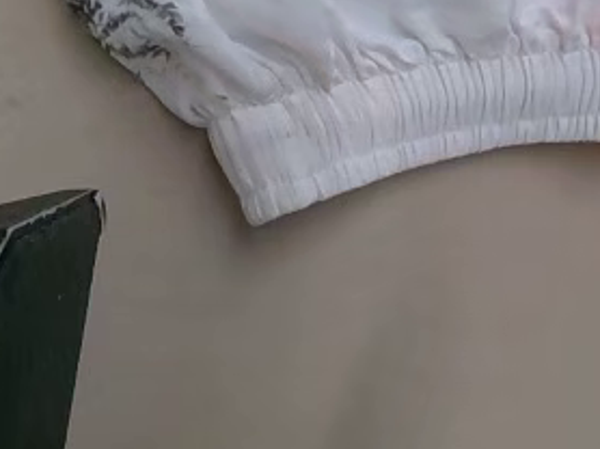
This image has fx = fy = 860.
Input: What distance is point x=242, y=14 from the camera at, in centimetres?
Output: I'd say 19.0 cm.
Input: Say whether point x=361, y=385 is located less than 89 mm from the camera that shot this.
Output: No
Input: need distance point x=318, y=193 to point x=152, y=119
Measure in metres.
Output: ~0.042 m
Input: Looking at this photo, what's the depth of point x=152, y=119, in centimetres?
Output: The depth is 19.2 cm.
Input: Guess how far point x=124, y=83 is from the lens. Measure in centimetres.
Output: 18.9 cm, roughly.
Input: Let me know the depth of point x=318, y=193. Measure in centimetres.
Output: The camera is 20.0 cm from point x=318, y=193.
